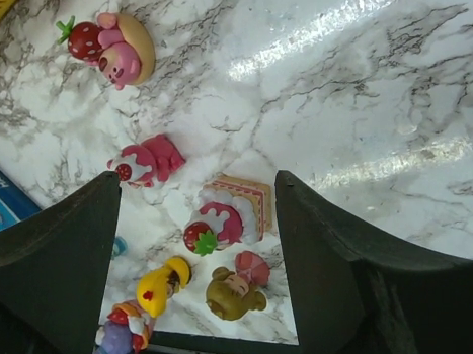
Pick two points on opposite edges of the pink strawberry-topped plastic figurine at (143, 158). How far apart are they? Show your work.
Actual size: about 4.2 cm
Opposite edges: (131, 145), (163, 181)
Size in pixels = sqrt((163 - 131)^2 + (181 - 145)^2) = 48 px
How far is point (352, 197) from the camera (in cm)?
26.3
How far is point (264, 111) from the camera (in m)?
0.285
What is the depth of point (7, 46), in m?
0.472
